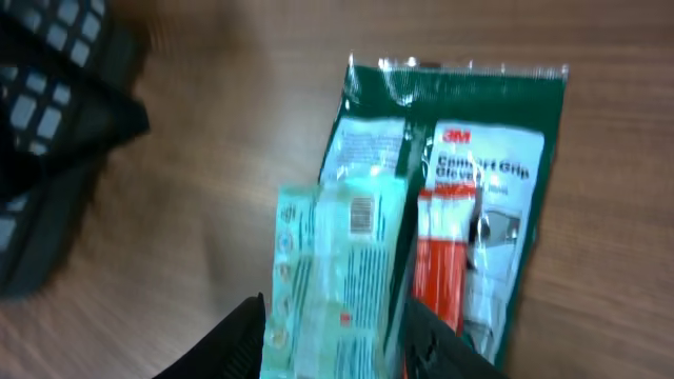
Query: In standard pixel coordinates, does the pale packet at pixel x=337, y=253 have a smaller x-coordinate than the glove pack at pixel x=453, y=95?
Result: Yes
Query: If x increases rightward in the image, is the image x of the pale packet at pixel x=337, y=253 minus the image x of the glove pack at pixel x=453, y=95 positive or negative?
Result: Negative
